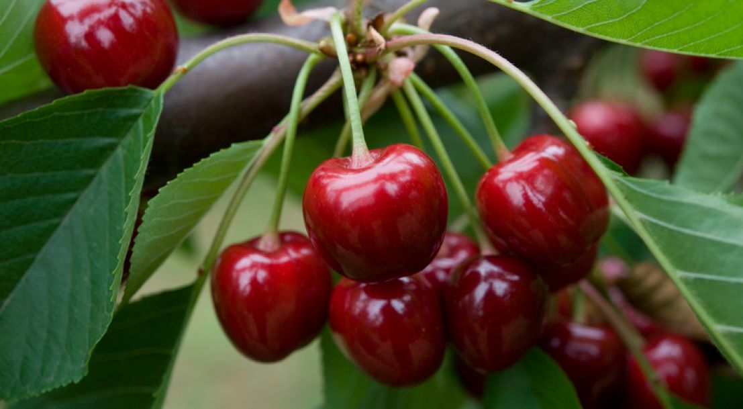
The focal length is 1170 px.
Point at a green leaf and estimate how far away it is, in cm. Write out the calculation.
Location: (182, 209)
Endpoints: (123, 298), (251, 140)
Apparent size = √((251 − 123)² + (298 − 140)²) = 203 px
Physical size ≈ 3.8 cm
Depth = focal length × physical size ÷ apparent size = 1170 × 3.8 ÷ 203 = 21.9 cm
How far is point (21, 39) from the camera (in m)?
0.24
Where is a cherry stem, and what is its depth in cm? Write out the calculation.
Location: (259, 165)
Endpoints: (203, 275), (337, 73)
Apparent size = √((337 − 203)² + (275 − 73)²) = 242 px
Physical size ≈ 4.8 cm
Depth = focal length × physical size ÷ apparent size = 1170 × 4.8 ÷ 242 = 23.2 cm
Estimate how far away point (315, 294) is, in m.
0.23
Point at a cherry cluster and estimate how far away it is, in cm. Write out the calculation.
Location: (417, 262)
Endpoints: (217, 307), (607, 217)
Apparent size = √((607 − 217)² + (307 − 217)²) = 400 px
Physical size ≈ 7.4 cm
Depth = focal length × physical size ÷ apparent size = 1170 × 7.4 ÷ 400 = 21.6 cm
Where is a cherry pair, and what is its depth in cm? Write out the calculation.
Location: (421, 326)
Endpoints: (334, 334), (546, 295)
Apparent size = √((546 − 334)² + (334 − 295)²) = 216 px
Physical size ≈ 4.0 cm
Depth = focal length × physical size ÷ apparent size = 1170 × 4.0 ÷ 216 = 21.7 cm
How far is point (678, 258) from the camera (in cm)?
19.7
